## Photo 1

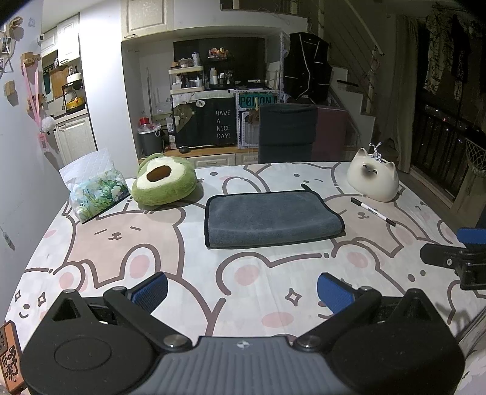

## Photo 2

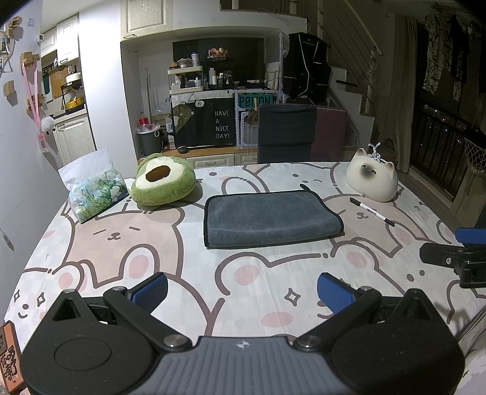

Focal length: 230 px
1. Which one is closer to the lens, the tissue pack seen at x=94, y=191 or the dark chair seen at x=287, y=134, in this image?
the tissue pack
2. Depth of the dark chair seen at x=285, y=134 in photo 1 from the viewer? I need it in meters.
about 1.300 meters
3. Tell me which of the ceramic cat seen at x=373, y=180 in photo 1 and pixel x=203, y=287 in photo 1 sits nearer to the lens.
pixel x=203, y=287 in photo 1
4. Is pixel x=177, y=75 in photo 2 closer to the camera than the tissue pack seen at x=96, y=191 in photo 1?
nope
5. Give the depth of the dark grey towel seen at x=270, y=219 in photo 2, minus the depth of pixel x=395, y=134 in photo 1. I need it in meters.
-1.974 meters
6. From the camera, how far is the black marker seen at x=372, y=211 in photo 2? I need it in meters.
about 0.543 meters
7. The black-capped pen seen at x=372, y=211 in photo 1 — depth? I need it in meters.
about 0.543 meters
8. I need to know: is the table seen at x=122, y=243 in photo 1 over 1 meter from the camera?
nope
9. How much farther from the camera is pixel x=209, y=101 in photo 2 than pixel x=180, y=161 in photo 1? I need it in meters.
1.351 meters
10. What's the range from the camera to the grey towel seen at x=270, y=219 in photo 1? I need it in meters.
about 0.507 meters
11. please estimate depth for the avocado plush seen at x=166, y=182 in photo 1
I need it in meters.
about 0.522 meters
